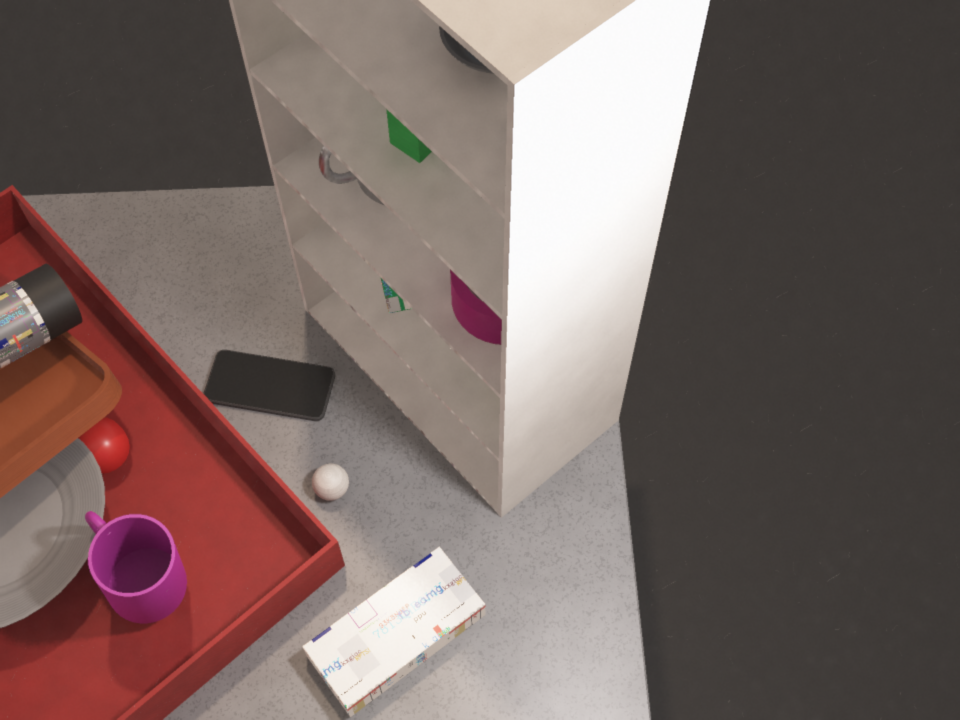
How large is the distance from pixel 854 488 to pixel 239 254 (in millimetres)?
1272

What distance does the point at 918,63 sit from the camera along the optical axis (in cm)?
274.7

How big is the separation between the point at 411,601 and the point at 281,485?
0.180 metres

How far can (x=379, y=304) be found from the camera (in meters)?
1.331

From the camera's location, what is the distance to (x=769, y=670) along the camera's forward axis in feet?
6.985

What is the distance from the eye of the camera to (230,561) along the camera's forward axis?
1349 millimetres

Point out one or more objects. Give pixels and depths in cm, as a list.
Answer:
- phone [270,385]: 144.2 cm
- mug [136,566]: 130.6 cm

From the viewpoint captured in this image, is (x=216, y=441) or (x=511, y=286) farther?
(x=216, y=441)

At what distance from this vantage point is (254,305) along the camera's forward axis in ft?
4.924

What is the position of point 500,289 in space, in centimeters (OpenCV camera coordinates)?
(1.6, -5.6, 101.1)

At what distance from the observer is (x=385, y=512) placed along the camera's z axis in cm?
137.8

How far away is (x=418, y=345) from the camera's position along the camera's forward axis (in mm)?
1307

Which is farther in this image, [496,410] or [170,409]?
[170,409]

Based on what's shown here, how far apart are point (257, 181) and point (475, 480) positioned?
139.1 centimetres

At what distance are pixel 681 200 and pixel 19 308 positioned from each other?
1.545 metres

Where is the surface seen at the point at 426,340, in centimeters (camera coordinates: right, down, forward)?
(-5.5, -2.0, 131.0)

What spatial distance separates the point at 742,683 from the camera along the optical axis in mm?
2119
